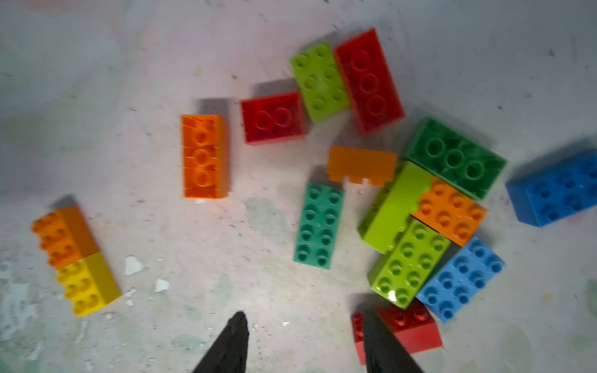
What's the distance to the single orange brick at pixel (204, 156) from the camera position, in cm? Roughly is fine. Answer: 20 centimetres
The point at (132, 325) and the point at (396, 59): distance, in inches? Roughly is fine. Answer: 14 inches
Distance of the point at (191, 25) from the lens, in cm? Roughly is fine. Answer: 21 centimetres
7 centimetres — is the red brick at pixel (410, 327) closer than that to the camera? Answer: no
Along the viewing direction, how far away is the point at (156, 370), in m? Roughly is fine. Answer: 0.24 metres
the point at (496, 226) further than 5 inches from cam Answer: yes
